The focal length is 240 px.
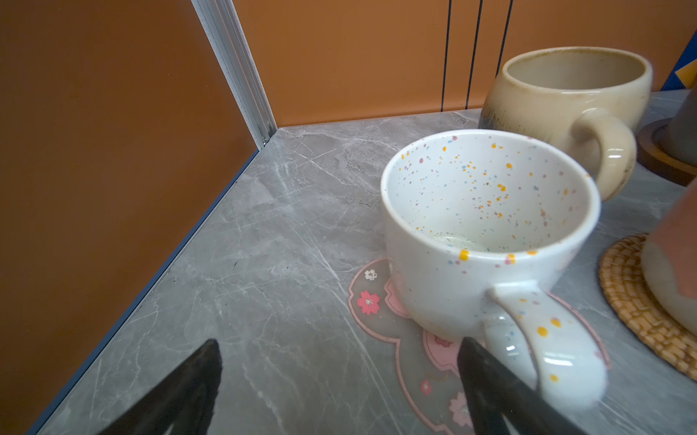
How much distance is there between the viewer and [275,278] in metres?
0.223

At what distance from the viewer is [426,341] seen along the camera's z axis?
0.161 meters

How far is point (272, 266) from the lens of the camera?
23.3 centimetres

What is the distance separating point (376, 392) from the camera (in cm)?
14.9

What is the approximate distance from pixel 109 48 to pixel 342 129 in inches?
11.42

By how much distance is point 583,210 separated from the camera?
0.097m

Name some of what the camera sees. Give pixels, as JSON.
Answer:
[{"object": "orange mug", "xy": [679, 233]}, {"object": "grey mug", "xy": [684, 132]}]

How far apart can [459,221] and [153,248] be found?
346 millimetres

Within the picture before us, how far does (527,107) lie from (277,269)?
234 mm

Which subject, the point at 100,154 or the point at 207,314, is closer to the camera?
the point at 207,314

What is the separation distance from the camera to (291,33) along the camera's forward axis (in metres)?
0.392

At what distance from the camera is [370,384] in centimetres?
15.2

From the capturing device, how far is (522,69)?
0.686 feet

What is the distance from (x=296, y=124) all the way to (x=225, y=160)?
156mm

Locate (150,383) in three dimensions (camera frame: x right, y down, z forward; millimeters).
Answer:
(-141, 118, 180)

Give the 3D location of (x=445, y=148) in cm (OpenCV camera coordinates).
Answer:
(6.5, -3.8, 15.1)

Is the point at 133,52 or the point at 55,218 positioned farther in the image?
the point at 133,52

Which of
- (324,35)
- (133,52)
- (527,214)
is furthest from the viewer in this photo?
(324,35)
